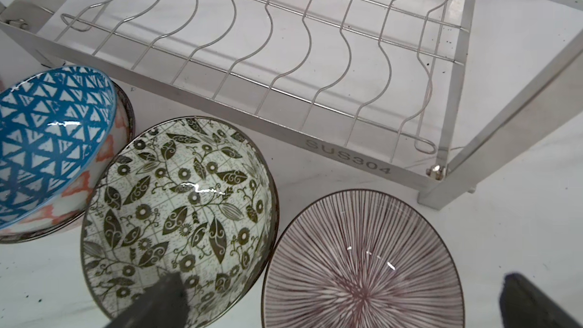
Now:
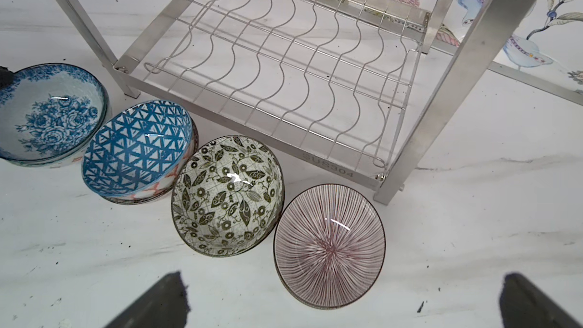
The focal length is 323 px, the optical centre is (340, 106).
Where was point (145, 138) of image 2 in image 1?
[58, 128]
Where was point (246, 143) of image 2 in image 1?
[209, 128]
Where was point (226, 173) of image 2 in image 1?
[184, 178]
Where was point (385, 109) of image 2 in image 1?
[428, 64]
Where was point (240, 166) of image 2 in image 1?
[207, 166]
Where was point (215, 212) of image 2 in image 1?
[170, 242]
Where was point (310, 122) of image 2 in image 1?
[315, 90]
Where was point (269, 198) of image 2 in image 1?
[255, 215]
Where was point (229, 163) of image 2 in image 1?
[190, 161]
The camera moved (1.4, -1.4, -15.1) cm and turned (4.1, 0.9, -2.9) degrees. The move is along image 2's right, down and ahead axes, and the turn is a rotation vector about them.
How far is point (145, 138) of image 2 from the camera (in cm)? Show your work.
In image 1: (58, 128)
Lens distortion: small
Without the rotation = (58, 128) rotated by (-4.1, -0.9, 2.9) degrees = (46, 137)
Disparity in x = 46 - 145 = -99 px
Pixels from centre = 46 - 340 = -294 px
Depth = (focal length · move right - pixels from centre · move ahead) / disparity = (323 · 1.4 - (-294) · (-15.1)) / (-99) = (452.2 - 4439.4) / (-99) = -3987.2 / (-99) = 40.3 cm
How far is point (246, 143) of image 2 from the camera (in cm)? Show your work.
In image 1: (209, 128)
Lens distortion: small
Without the rotation = (209, 128) rotated by (-4.1, -0.9, 2.9) degrees = (201, 145)
Disparity in x = 201 - 246 = -45 px
Pixels from centre = 201 - 340 = -139 px
Depth = (focal length · move right - pixels from centre · move ahead) / disparity = (323 · 1.4 - (-139) · (-15.1)) / (-45) = (452.2 - 2098.9) / (-45) = -1646.7 / (-45) = 36.6 cm
